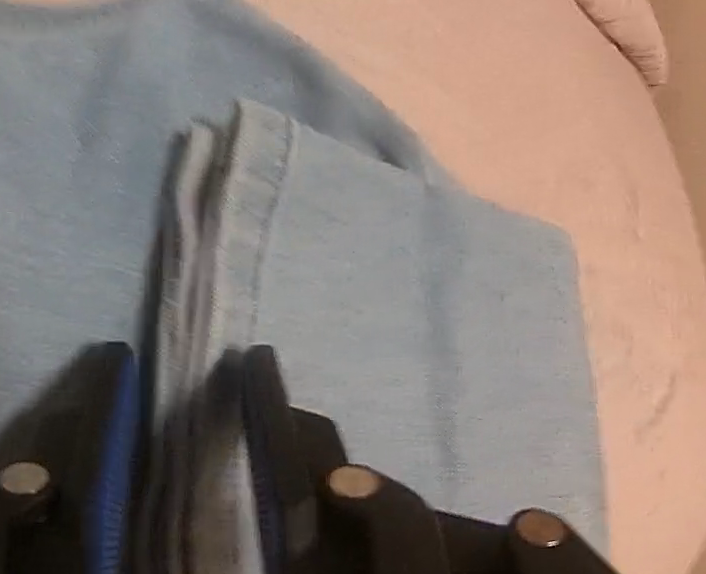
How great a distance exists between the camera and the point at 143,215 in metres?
0.127

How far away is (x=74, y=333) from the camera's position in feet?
0.356

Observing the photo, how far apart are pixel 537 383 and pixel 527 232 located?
0.186 feet

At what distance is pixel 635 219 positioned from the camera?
472mm

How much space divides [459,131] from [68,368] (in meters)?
0.208

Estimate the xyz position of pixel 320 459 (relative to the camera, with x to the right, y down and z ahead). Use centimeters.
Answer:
(-0.4, 2.5, 8.8)

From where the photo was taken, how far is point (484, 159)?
27.7cm

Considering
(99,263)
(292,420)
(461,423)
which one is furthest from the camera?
(461,423)

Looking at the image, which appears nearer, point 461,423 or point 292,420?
point 292,420

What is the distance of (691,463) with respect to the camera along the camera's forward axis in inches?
18.41

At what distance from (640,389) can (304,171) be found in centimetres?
31.8

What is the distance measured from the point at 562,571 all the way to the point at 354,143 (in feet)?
0.459

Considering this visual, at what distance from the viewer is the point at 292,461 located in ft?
0.284

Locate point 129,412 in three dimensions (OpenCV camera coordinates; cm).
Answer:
(-3.6, 2.1, 9.5)

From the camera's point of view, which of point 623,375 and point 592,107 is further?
point 592,107

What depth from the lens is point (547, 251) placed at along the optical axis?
9.31 inches

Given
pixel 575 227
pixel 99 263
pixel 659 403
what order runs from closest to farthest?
1. pixel 99 263
2. pixel 575 227
3. pixel 659 403

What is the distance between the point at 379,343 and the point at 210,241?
0.054 meters

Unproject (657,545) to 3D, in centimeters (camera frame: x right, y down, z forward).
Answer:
(21.8, 17.8, 35.8)

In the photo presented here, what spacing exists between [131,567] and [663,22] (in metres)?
1.390

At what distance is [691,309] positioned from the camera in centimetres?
57.7

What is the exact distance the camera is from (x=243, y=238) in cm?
13.3

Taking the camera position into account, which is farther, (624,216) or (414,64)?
(624,216)
